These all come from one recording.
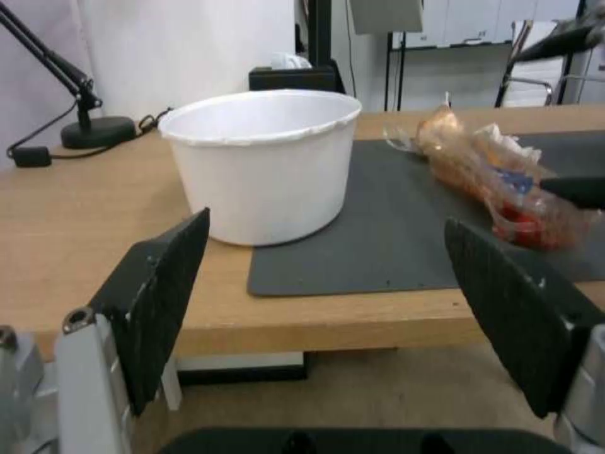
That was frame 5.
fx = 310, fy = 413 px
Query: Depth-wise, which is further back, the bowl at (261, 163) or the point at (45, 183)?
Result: point at (45, 183)
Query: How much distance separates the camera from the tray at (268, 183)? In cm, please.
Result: 28.5
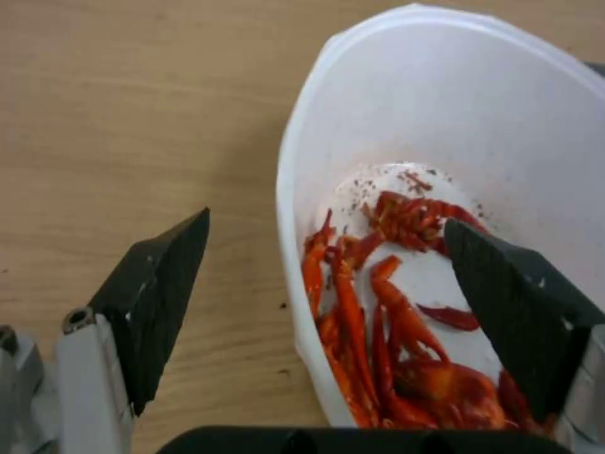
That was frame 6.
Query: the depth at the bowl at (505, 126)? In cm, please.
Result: 21.1
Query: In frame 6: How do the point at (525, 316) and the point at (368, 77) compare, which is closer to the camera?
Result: point at (525, 316)
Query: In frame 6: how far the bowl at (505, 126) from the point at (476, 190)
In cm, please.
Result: 3.8
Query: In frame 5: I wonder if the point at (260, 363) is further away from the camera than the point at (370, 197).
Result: Yes
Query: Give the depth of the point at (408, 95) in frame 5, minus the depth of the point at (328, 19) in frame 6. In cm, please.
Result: 268.0
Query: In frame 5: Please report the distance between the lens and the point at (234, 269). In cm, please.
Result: 30.2
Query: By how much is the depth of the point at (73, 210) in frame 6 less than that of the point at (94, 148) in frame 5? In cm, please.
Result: 42.7
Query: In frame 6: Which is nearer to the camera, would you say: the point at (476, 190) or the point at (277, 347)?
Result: point at (277, 347)
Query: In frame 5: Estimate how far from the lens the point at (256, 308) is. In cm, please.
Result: 26.1
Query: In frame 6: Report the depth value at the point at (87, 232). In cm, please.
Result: 20.2
